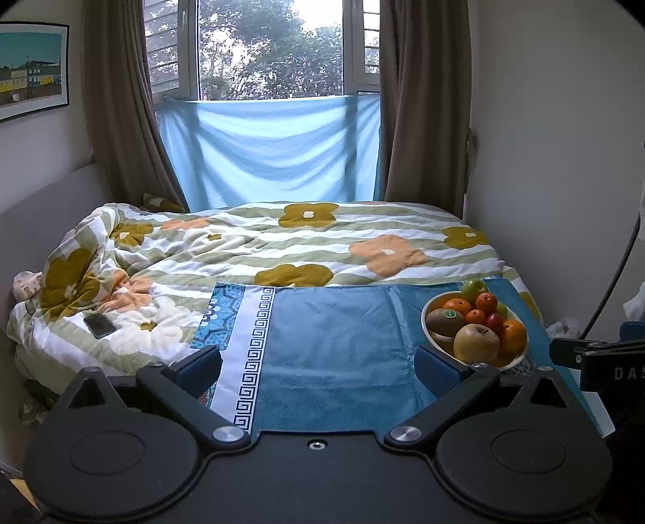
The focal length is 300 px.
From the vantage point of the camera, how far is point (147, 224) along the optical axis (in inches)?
49.88

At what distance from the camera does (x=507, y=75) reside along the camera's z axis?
3.049ft

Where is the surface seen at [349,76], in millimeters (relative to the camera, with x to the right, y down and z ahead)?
(179, -1150, 1420)

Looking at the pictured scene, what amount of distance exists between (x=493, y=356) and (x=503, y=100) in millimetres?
1298

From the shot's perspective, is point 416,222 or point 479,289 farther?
point 416,222

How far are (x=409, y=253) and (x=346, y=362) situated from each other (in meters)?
0.749

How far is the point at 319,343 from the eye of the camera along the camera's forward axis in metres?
0.482

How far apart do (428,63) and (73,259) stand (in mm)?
1826

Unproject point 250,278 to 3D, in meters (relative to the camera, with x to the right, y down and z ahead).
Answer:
(-0.225, -0.003, 0.994)

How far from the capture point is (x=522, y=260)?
110.4 cm

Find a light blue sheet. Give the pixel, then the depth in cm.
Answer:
[270, 149], 162.0 cm

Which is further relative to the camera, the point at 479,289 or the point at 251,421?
the point at 479,289

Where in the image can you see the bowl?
[431, 336]

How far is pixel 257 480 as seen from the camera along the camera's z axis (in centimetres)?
4.8

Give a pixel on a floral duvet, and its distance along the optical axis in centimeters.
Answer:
[281, 245], 117.5 centimeters

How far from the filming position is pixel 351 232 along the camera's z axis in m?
1.238

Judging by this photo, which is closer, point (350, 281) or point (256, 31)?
point (350, 281)

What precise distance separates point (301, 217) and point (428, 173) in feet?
2.632

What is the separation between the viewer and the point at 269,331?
50.5 cm

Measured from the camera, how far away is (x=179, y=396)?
7.7 cm

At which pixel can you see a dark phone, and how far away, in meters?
(99, 325), 0.761 meters
